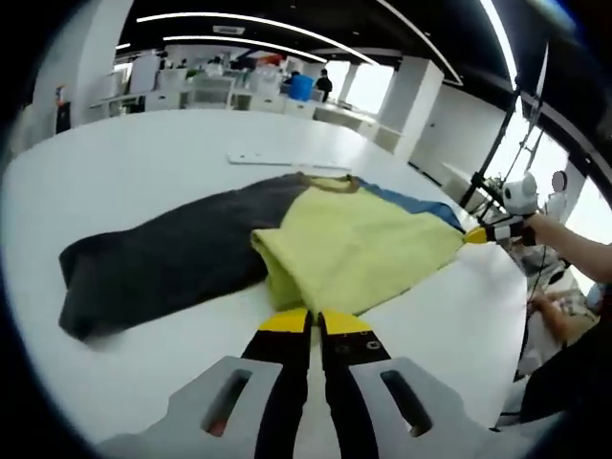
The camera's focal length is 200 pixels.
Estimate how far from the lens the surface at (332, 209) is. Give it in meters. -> 0.31 m
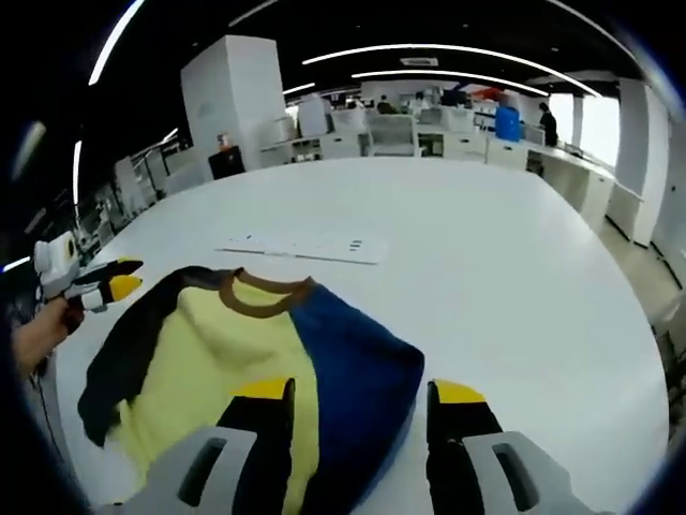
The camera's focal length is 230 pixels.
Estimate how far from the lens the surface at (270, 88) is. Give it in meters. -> 2.03 m
